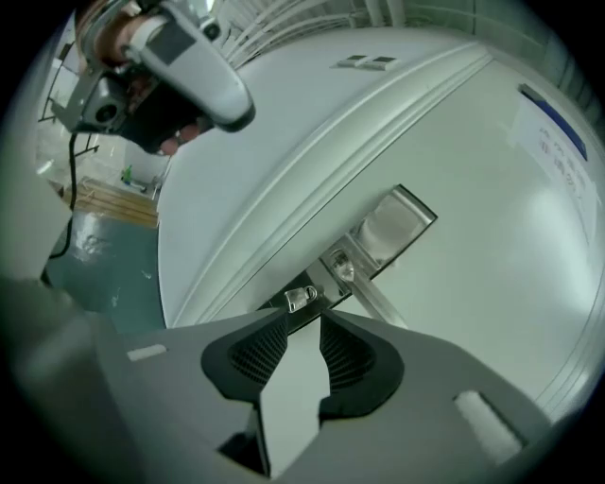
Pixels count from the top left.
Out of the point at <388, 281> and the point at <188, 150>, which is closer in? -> the point at <388, 281>
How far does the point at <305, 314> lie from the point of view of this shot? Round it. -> approximately 19 centimeters
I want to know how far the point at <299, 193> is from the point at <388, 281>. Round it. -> approximately 19 centimeters
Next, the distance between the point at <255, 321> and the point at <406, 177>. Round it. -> approximately 24 centimeters
